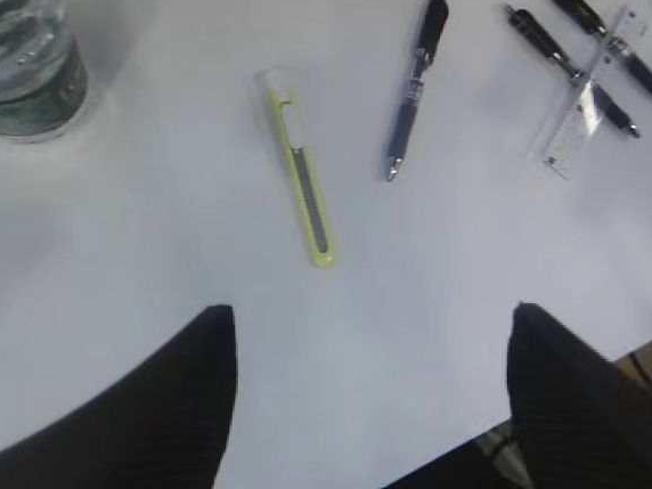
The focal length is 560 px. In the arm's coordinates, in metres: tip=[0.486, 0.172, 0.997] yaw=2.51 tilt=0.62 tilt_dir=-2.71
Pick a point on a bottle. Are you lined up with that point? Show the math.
Bottle: at (41, 73)
Going straight down, the gripper lands at: (243, 310)
Offset right in the image ≈ -0.096 m
Offset up in the image ≈ 0.099 m
Image right, in the arm's axes = (cos(yaw), sin(yaw)) = (cos(2.51), sin(2.51)) = (-0.807, 0.590)
Image up, in the arm's axes = (-sin(yaw), cos(yaw)) = (-0.590, -0.807)
Move = offset right × image right + offset up × image up = -0.096 × (-0.807, 0.590) + 0.099 × (-0.590, -0.807) = (0.019, -0.137) m
New position = tip + move = (0.486, 0.172) + (0.019, -0.137) = (0.505, 0.035) m
Distance to move = √(0.019² + (-0.137)²) = 0.138 m
Lined up (within 0.02 m)? 0.138 ≥ 0.02, so no
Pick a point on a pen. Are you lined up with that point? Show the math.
Pen: at (437, 10)
Going straight down, the gripper lands at: (243, 310)
Offset right in the image ≈ 0.125 m
Offset up in the image ≈ 0.207 m
Image right, in the arm's axes = (cos(yaw), sin(yaw)) = (cos(2.51), sin(2.51)) = (-0.807, 0.590)
Image up, in the arm's axes = (-sin(yaw), cos(yaw)) = (-0.590, -0.807)
Move = offset right × image right + offset up × image up = 0.125 × (-0.807, 0.590) + 0.207 × (-0.590, -0.807) = (-0.223, -0.093) m
New position = tip + move = (0.486, 0.172) + (-0.223, -0.093) = (0.263, 0.079) m
Distance to move = √((-0.223)² + (-0.093)²) = 0.242 m
Lined up (within 0.02 m)? 0.242 ≥ 0.02, so no
